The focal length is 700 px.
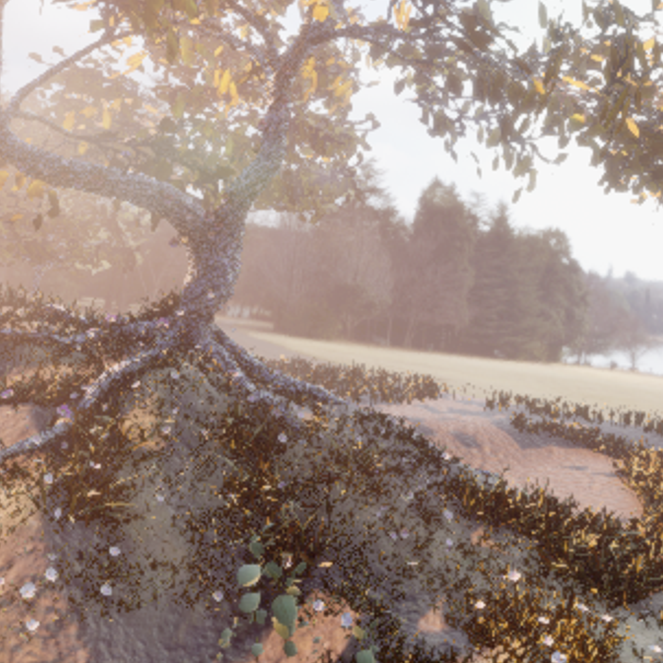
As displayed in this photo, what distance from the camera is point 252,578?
14257 millimetres

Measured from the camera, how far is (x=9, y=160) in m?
22.9

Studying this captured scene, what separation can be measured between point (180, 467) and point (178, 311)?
6.38m

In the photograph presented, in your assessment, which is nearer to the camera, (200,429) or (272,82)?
(200,429)

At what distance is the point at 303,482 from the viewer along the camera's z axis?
19.3 meters

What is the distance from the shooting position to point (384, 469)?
2025 cm

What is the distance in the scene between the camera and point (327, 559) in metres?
17.6

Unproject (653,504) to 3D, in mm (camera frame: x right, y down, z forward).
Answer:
(11916, 6115, 26630)

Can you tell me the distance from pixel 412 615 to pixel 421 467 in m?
4.94

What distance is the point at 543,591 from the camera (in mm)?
17082

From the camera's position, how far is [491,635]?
15879 mm

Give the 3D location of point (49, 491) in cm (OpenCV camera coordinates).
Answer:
(-608, 325, 1699)

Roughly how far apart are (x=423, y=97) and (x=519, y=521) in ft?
63.7

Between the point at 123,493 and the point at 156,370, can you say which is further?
the point at 156,370

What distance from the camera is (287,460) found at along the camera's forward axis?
1942 centimetres

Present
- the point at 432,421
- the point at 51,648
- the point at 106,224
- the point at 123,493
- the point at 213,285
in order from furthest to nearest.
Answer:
the point at 106,224, the point at 432,421, the point at 213,285, the point at 123,493, the point at 51,648

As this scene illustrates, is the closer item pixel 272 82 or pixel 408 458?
pixel 408 458

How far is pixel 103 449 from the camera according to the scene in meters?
18.0

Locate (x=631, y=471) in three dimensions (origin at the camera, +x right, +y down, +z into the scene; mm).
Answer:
(12987, 5764, 30934)

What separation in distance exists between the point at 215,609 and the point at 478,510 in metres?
7.63

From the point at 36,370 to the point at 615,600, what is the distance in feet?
54.5

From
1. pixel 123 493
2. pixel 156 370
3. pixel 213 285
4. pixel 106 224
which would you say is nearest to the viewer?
pixel 123 493

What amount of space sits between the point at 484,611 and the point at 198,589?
6301mm
